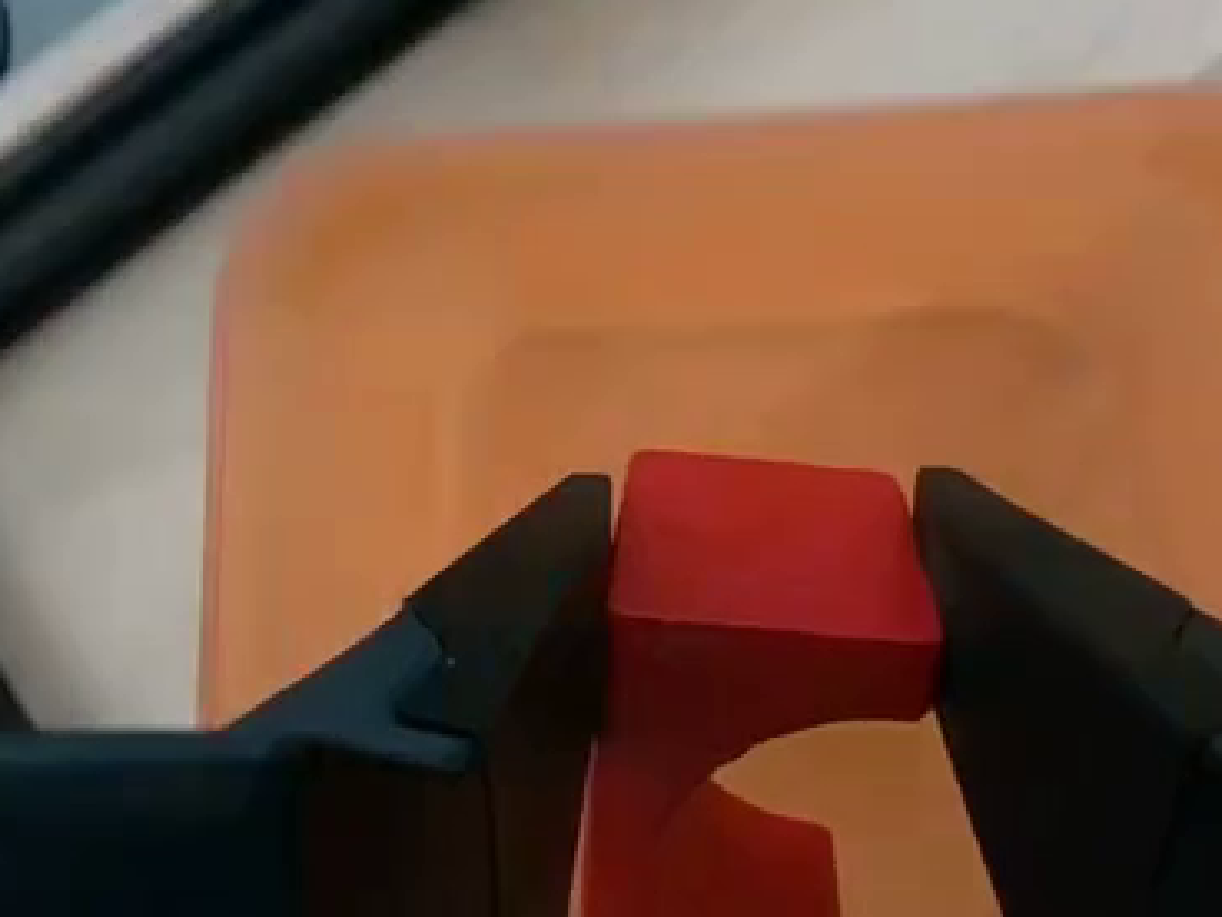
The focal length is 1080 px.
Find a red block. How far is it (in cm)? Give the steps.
Pixel: (775, 629)
Edges: (607, 681), (925, 711)
Span in the image = sqrt((925 - 607)^2 + (711 - 681)^2) = 319 px
Real span ≈ 2.8 cm
Distance from the camera = focal length * real span / span in the image = 1080 * 2.8 / 319 = 9.5 cm
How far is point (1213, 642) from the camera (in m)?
0.069
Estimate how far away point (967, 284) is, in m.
0.189
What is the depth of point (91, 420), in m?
0.203
